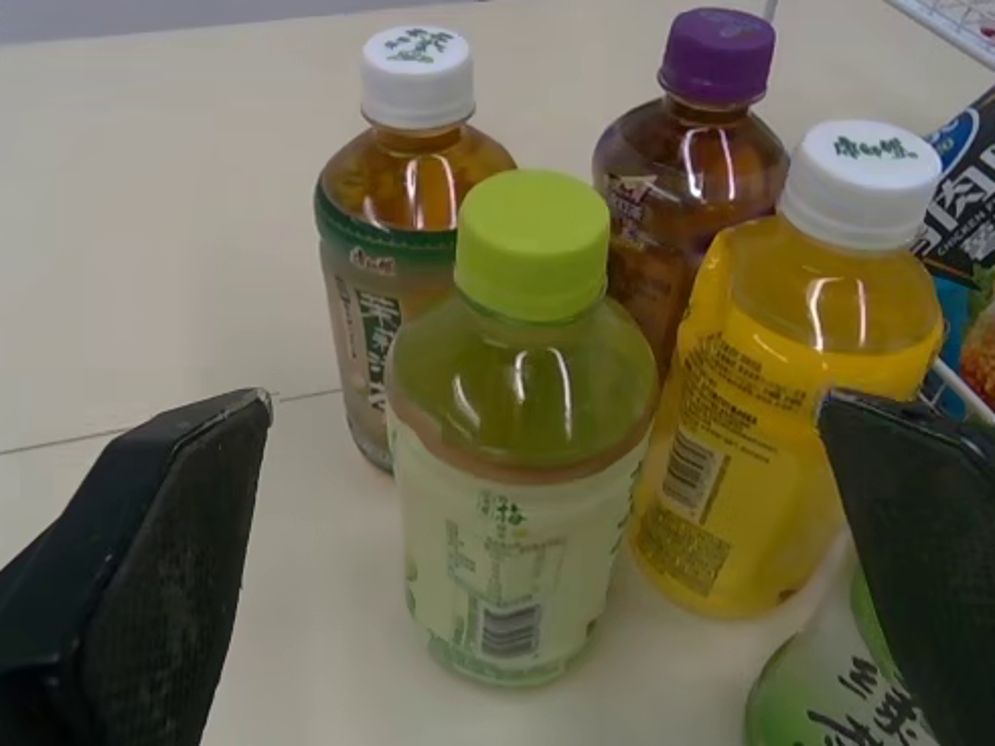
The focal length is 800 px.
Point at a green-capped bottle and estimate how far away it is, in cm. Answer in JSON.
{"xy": [521, 382], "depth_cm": 16.9}
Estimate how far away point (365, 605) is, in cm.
25.9
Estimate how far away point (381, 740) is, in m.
0.23
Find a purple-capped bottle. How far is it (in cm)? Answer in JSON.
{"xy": [687, 165], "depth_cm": 23.1}
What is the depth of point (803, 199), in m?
0.17
